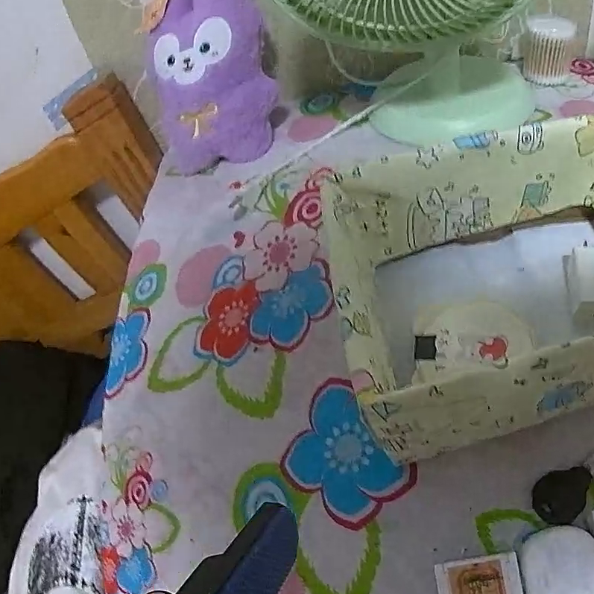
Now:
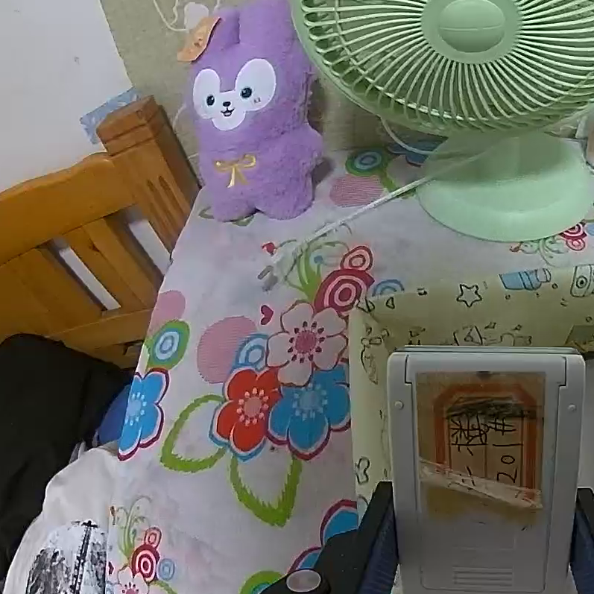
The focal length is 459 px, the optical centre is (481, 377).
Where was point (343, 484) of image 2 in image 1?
[329, 364]
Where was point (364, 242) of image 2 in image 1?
[325, 165]
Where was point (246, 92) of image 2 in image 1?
[204, 48]
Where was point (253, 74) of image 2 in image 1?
[210, 31]
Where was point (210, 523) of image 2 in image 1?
[200, 432]
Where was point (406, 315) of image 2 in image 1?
[372, 183]
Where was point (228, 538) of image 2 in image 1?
[219, 442]
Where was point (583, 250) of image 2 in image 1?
hidden
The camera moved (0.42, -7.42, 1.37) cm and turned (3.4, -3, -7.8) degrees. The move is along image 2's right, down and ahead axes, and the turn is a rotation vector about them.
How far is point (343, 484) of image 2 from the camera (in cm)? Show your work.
Same point in image 1: (329, 364)
Lens distortion: too large to triangulate
Depth by eye: about 29.1 cm
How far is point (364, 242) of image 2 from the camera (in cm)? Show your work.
Same point in image 1: (325, 165)
Lens distortion: too large to triangulate
Depth by eye: about 39.5 cm
